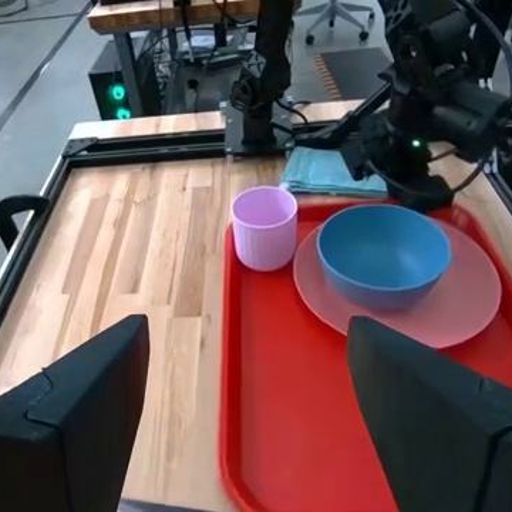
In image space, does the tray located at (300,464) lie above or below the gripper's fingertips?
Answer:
In the image, the tray located at (300,464) is below the gripper's fingertips.
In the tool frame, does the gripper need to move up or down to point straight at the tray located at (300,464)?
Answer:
Go down.
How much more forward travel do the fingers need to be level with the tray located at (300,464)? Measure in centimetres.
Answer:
26.3 centimetres along the approach axis.
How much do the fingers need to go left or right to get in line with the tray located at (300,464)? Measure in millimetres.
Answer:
About 76 millimetres right.
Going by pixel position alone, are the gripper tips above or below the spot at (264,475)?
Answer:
In the image, the gripper tips are above the spot at (264,475).
